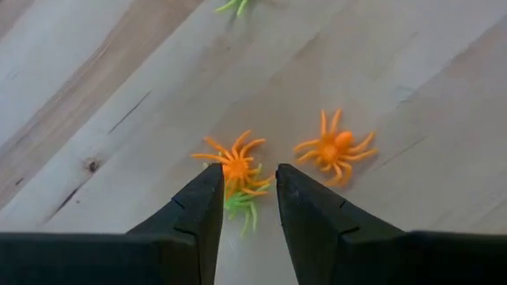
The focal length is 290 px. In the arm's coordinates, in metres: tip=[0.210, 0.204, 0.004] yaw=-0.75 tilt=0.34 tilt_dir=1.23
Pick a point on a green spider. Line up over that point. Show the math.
Green spider: pixel (234, 201)
Spot straight below the gripper: (255, 172)
Error right in the picture ~ -0.008 m
Error up in the picture ~ -0.013 m
Picture right, in the arm's axes = (cos(yaw), sin(yaw)) = (cos(-0.75), sin(-0.75)) = (0.732, -0.682)
Picture up, in the arm's axes = (-sin(yaw), cos(yaw)) = (0.682, 0.732)
Move = error right * picture right + error up * picture up = -0.008 * (0.732, -0.682) + (-0.013) * (0.682, 0.732) = (-0.015, -0.004) m
Target = tip + move = (0.210, 0.204) + (-0.015, -0.004) = (0.195, 0.200) m
Distance to move = sqrt((-0.015)**2 + (-0.004)**2) = 0.016 m
Already lined up (within 0.02 m)? 0.016 < 0.02, so yes
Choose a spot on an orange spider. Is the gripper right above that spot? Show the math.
Orange spider: pixel (233, 164)
Spot straight below the gripper: (255, 172)
Error right in the picture ~ -0.008 m
Error up in the picture ~ 0.003 m
Picture right, in the arm's axes = (cos(yaw), sin(yaw)) = (cos(-0.75), sin(-0.75)) = (0.732, -0.682)
Picture up, in the arm's axes = (-sin(yaw), cos(yaw)) = (0.682, 0.732)
Move = error right * picture right + error up * picture up = -0.008 * (0.732, -0.682) + 0.003 * (0.682, 0.732) = (-0.004, 0.008) m
Target = tip + move = (0.210, 0.204) + (-0.004, 0.008) = (0.206, 0.212) m
Distance to move = sqrt((-0.004)**2 + 0.008**2) = 0.009 m
Lined up (within 0.02 m)? 0.009 < 0.02, so yes
